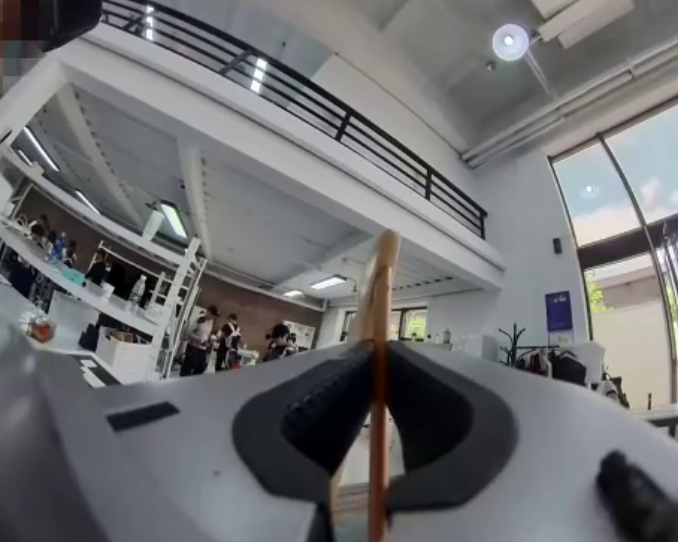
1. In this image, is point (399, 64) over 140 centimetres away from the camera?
Yes
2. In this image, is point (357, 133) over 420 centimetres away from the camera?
No
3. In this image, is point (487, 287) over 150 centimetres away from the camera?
Yes
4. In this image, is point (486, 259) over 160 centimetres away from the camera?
Yes
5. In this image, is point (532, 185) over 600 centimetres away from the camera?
No
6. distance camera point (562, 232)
2021 millimetres
